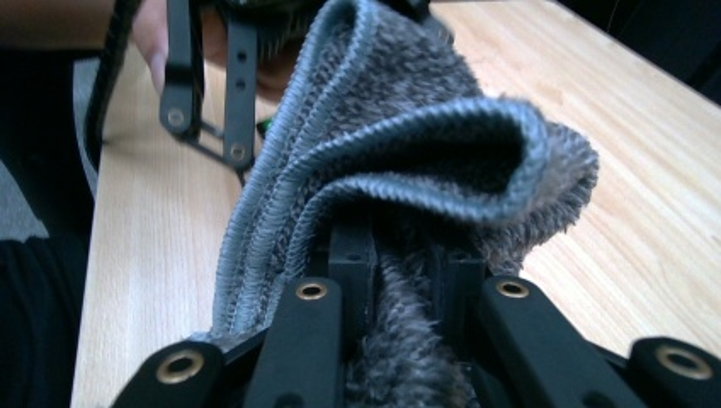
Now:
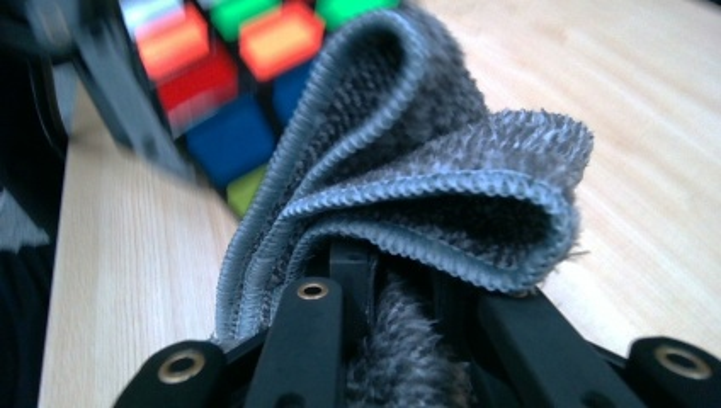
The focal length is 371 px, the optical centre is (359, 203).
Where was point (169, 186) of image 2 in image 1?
[198, 199]
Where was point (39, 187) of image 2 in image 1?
[52, 181]
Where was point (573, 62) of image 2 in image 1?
[568, 124]
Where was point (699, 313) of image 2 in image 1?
hidden
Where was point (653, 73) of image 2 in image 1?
[636, 143]
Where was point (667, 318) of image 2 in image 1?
hidden
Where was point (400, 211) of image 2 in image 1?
moved
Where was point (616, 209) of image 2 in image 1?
[599, 264]
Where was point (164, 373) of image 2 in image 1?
on the gripper
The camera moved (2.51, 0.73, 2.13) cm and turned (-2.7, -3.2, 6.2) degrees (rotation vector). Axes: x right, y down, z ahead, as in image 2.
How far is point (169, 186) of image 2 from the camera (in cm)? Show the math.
Same point in image 1: (198, 199)
Lens distortion: small
Without the rotation = (198, 199) rotated by (2.7, 3.2, -6.2) degrees = (222, 198)
Shift in x = 222 - 169 = 53 px
Pixels from centre = 222 - 359 = -137 px
Depth = (focal length × move right - pixels from centre × move ahead) / shift = (371 × 2.51 - (-137) × 2.13) / 53 = (931.21 - (-291.81)) / 53 = 1223.02 / 53 = 23.1 cm
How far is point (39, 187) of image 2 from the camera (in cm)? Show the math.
Same point in image 1: (52, 181)
Lens distortion: small
Without the rotation = (52, 181) rotated by (2.7, 3.2, -6.2) degrees = (83, 196)
Shift in x = 83 - 39 = 44 px
Pixels from centre = 83 - 359 = -276 px
Depth = (focal length × move right - pixels from centre × move ahead) / shift = (371 × 2.51 - (-276) × 2.13) / 44 = (931.21 - (-587.88)) / 44 = 1519.09 / 44 = 34.5 cm
